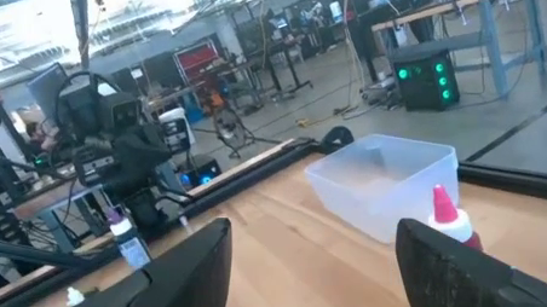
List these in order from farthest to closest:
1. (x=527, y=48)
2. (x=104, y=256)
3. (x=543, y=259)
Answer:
(x=527, y=48) > (x=104, y=256) > (x=543, y=259)

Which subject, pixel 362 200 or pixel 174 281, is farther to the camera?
pixel 362 200

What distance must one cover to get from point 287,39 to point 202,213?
429.3 centimetres

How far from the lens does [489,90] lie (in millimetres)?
3406

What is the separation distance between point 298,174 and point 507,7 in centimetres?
369.6

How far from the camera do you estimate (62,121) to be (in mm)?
611

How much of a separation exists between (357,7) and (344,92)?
2.998 ft

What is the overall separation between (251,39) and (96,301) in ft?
16.050

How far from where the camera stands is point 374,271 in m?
0.398

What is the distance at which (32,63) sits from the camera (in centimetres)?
412.1

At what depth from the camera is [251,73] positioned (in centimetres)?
479.3

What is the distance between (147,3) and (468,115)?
357.5 centimetres

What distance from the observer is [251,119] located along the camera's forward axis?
4699 millimetres

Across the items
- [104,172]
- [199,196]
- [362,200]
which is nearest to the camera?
[362,200]

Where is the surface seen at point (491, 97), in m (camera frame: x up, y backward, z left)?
(0.475, -3.272, -1.849)

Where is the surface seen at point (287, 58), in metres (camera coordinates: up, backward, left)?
(1.149, -4.819, -0.173)

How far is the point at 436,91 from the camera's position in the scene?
339.3 cm

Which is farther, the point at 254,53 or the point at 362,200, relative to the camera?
the point at 254,53

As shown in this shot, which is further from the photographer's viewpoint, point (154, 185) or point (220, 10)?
point (220, 10)

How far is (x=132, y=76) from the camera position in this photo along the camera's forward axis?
4.519 m

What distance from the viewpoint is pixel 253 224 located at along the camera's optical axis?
0.629 metres

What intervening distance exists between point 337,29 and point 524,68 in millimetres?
2094

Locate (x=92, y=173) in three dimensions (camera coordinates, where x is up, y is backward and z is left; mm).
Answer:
(-28, -551, 252)
